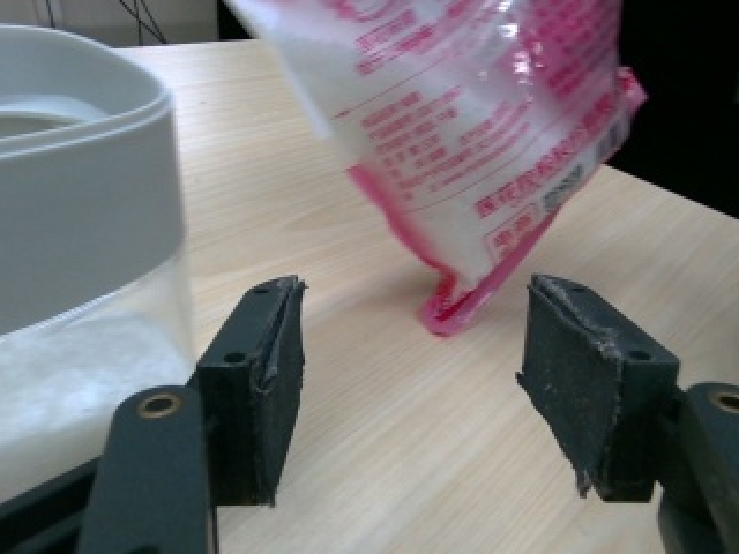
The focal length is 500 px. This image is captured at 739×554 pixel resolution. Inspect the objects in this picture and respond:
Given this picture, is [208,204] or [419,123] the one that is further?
[208,204]

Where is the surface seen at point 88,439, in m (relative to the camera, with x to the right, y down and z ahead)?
(-0.065, 0.038, 0.116)

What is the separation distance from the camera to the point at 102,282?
0.11 m

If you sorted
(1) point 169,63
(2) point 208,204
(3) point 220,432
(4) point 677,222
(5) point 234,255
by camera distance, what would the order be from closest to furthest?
1. (3) point 220,432
2. (5) point 234,255
3. (2) point 208,204
4. (4) point 677,222
5. (1) point 169,63

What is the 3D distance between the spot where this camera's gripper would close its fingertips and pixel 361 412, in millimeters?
76

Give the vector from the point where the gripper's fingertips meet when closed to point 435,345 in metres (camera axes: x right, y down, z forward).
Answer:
(0.016, 0.021, 0.095)

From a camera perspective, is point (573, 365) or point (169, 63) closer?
point (573, 365)

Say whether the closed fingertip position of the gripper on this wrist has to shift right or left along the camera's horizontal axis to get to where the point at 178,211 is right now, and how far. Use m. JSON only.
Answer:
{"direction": "left", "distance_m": 0.057}

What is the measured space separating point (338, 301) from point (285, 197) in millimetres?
95

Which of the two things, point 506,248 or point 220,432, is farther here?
point 506,248

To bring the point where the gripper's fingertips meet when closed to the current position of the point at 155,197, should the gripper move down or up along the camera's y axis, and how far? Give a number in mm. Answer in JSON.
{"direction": "up", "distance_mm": 25}

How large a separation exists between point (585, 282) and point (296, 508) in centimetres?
18.9

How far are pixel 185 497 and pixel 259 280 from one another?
0.582 feet

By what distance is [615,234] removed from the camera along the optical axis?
31.0 centimetres

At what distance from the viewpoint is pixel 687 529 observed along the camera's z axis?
64 mm

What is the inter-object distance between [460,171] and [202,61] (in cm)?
38.9

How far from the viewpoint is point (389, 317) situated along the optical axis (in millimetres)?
219

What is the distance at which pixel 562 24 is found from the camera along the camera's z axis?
185 millimetres

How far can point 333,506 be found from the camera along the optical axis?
147 mm

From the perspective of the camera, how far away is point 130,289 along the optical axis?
0.11 metres

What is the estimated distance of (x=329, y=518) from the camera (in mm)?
144

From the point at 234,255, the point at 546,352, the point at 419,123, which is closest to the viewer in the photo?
the point at 546,352

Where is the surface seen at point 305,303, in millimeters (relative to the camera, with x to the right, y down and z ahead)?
(-27, 12, 218)

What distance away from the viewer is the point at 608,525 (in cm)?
15.4

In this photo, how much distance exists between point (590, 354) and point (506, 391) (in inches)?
4.76

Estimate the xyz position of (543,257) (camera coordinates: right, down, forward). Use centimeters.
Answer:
(9.7, -1.1, 27.7)

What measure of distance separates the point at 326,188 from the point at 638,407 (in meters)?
0.25
